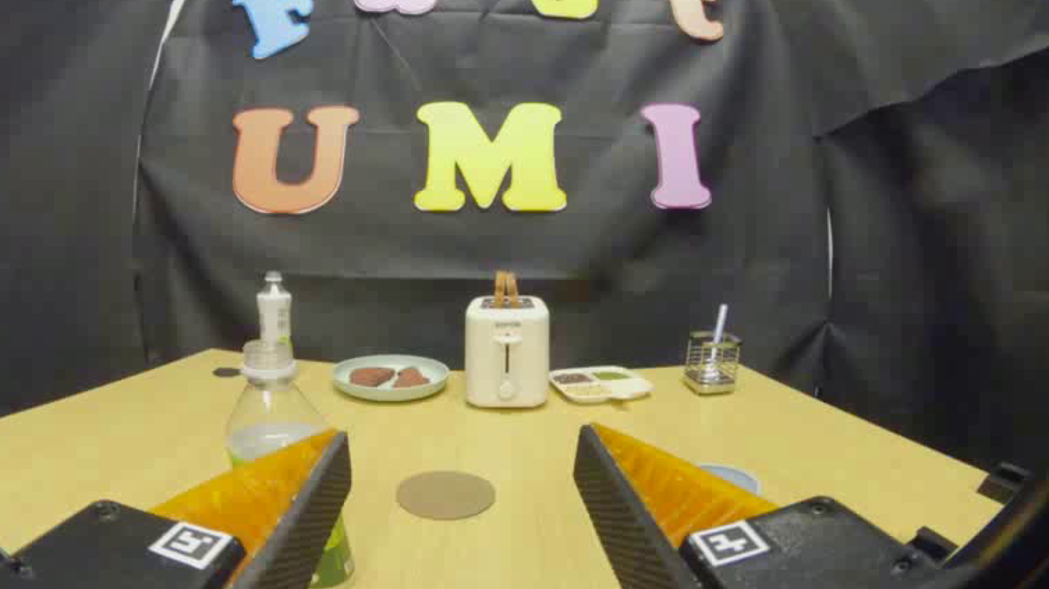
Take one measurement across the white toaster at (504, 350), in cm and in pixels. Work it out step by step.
Physical span ≈ 11.6 cm
Edge pixels: (465, 350), (548, 350)
Apparent span = 548 − 465 = 83 px
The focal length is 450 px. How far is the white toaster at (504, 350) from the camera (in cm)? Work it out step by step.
Distance from the camera = focal length × physical span / apparent span = 450 × 11.6 / 83 = 62.9 cm
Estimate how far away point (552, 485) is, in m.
0.381
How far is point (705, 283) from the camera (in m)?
0.944
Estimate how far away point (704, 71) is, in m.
0.951
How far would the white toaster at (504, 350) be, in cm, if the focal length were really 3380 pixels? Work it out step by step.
Distance from the camera = focal length × physical span / apparent span = 3380 × 11.6 / 83 = 472.4 cm
